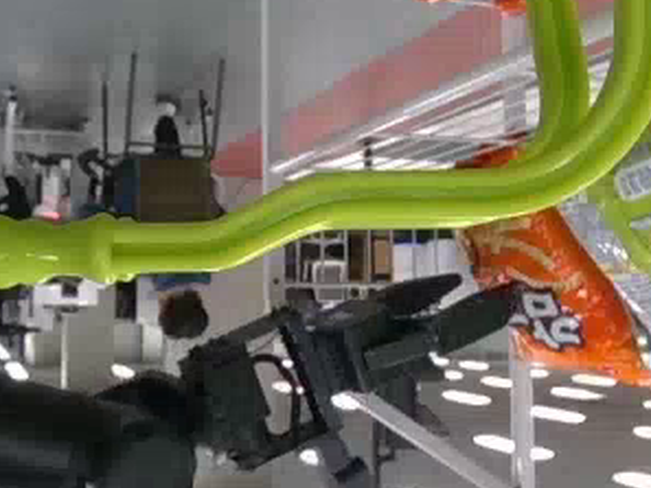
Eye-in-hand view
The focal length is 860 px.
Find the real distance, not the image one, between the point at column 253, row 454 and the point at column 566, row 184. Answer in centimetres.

43.5 cm

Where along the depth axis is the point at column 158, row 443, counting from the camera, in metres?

0.527 m

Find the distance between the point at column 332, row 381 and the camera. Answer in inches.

21.9 in

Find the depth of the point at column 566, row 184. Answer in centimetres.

16.9 cm

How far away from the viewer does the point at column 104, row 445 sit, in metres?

0.513 m

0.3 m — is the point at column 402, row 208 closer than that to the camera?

Yes

